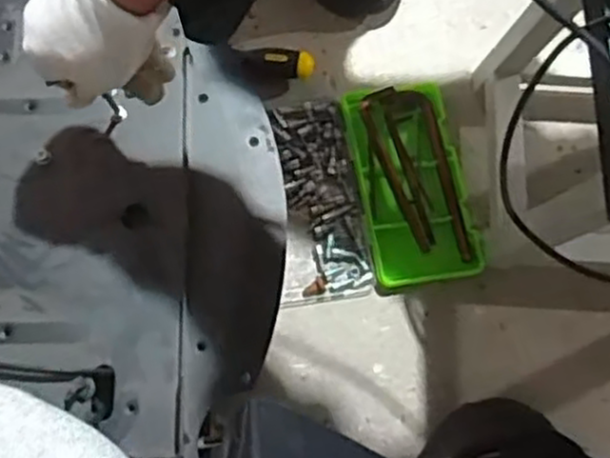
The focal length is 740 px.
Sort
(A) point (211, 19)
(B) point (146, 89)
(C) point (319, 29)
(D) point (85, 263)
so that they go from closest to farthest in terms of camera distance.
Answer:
1. (A) point (211, 19)
2. (B) point (146, 89)
3. (D) point (85, 263)
4. (C) point (319, 29)

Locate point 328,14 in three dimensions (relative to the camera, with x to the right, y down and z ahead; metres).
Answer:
(0.024, -0.221, 0.752)

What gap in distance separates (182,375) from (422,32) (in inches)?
17.17

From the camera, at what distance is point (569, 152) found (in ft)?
2.482

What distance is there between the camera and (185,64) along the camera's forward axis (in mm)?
597

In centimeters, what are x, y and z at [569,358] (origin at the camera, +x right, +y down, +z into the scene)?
(22.8, 11.0, 70.6)

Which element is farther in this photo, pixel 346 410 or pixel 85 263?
pixel 346 410

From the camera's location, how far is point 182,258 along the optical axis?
550mm

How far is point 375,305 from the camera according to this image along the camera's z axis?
696 mm

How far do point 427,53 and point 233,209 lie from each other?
1.021 feet

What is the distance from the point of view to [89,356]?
0.530 m

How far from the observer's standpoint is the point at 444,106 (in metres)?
0.742

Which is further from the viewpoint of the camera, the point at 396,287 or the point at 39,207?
the point at 396,287

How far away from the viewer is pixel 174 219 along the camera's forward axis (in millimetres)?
558

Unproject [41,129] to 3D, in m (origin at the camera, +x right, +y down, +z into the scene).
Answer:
(-0.214, -0.080, 0.575)

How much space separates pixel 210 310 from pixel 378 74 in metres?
0.330

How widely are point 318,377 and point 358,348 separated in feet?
0.147

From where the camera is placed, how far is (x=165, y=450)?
1.699ft

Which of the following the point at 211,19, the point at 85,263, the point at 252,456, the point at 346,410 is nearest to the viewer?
the point at 252,456

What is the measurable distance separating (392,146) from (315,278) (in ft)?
0.486

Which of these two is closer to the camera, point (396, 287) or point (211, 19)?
point (211, 19)

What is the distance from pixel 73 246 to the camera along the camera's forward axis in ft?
1.816

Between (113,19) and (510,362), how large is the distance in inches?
18.91
